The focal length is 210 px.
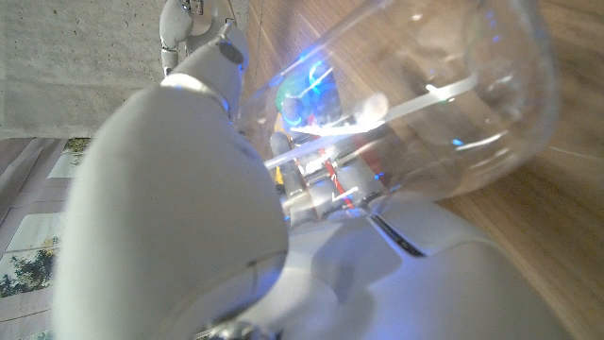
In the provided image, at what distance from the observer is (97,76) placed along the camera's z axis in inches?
31.70

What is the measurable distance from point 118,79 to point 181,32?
72.2 centimetres

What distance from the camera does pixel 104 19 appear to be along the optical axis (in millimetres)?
705

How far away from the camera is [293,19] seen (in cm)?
42.6

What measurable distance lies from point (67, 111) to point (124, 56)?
331 millimetres

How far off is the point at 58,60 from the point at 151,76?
0.870 ft

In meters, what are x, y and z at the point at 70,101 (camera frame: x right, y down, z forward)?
(-0.892, -0.265, 0.831)

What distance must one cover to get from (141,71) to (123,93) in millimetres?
122

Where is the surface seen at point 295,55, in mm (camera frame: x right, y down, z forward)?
(-3, -222, 428)

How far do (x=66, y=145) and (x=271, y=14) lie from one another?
3.135 ft

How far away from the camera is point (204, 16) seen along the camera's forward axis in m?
0.375

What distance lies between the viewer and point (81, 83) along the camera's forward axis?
0.803 metres

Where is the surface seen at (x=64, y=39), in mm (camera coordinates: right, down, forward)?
(-775, -415, 706)

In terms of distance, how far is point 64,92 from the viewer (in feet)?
2.637

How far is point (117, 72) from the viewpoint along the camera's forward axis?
81.8 cm

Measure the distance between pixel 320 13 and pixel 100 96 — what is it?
3.226 ft

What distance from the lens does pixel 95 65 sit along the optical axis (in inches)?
30.75

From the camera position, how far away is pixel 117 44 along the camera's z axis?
761mm
